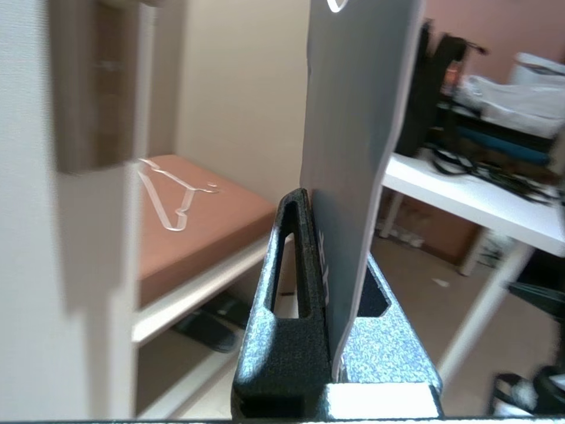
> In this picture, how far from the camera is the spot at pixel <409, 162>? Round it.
It's roughly 41 inches from the lens.
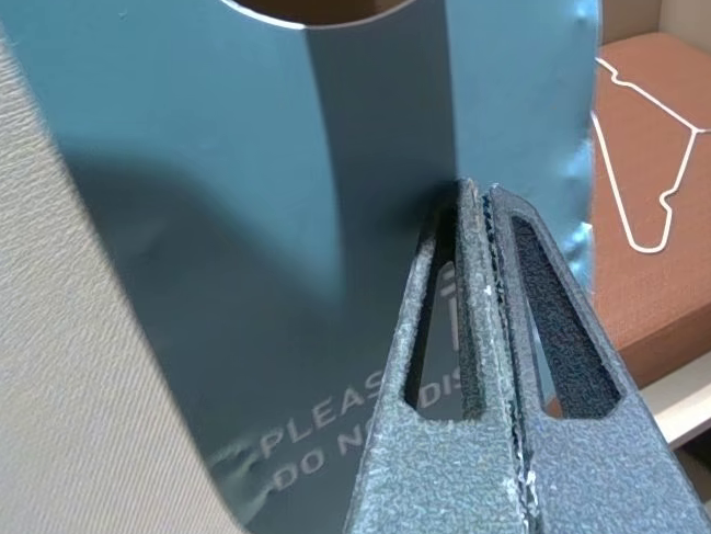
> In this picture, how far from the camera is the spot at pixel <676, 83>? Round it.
It's roughly 34 inches from the lens.
